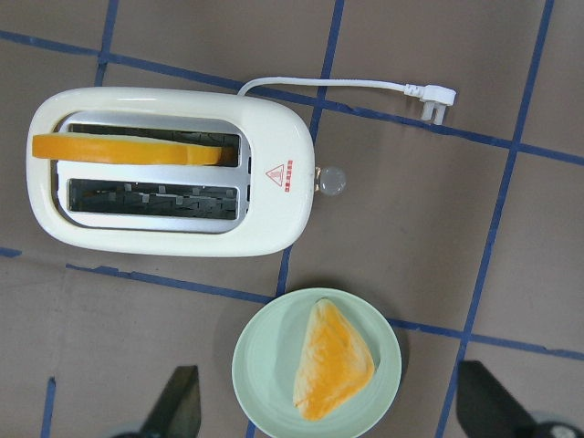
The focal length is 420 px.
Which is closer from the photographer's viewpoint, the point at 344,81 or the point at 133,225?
the point at 133,225

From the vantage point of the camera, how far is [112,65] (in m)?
0.463

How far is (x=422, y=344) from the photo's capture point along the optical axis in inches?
20.51

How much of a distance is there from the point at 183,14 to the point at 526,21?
1.268ft

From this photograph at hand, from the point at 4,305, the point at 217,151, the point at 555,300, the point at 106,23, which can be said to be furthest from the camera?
the point at 555,300

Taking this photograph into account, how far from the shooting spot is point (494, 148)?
49.6 centimetres

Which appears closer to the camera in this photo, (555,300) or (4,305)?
(4,305)

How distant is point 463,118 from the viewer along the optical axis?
49.0 centimetres

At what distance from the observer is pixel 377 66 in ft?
1.568

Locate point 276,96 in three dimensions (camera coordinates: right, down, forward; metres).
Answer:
(-0.024, -0.135, 0.476)

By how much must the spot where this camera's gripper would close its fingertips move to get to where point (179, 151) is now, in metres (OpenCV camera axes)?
(-0.086, -0.101, 0.109)

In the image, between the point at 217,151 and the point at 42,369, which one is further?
the point at 42,369

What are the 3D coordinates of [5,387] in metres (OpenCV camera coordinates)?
(-0.348, 0.204, 0.498)

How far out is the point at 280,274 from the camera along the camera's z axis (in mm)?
501

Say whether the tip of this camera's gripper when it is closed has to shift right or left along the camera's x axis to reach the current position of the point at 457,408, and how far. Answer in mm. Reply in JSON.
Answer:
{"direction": "right", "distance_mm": 45}

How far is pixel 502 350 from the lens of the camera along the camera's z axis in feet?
1.732

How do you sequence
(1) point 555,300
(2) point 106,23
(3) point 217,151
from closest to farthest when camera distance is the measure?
(3) point 217,151 < (2) point 106,23 < (1) point 555,300

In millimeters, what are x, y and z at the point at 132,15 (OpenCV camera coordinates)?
(-179, -218, 458)

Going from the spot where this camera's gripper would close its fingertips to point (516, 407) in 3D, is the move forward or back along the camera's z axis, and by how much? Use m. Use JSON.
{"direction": "back", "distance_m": 0.046}

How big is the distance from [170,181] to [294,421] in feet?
1.140

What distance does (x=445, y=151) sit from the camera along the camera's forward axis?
1.619ft

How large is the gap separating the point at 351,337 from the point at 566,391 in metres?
0.303

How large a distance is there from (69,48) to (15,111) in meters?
0.092

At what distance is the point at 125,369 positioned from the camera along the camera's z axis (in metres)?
0.504

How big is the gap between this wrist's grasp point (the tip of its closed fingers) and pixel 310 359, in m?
0.327

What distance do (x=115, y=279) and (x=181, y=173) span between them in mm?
230

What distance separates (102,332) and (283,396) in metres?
0.229
